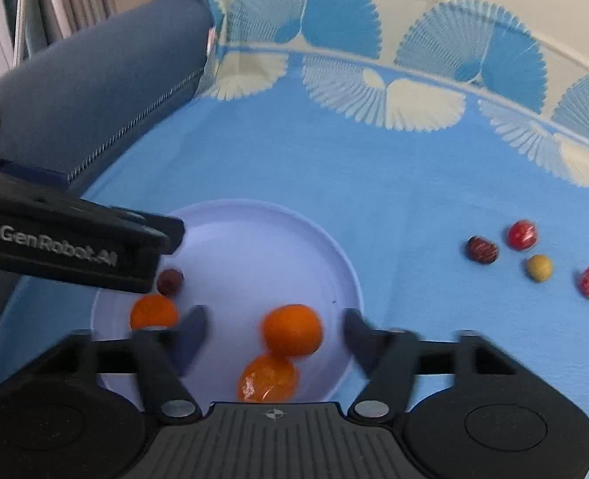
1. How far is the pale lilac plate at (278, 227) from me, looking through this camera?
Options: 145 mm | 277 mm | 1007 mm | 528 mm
277 mm
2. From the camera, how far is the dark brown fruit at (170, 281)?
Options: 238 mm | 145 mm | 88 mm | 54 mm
238 mm
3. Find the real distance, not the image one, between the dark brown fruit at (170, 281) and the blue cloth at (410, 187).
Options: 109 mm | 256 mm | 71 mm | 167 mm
256 mm
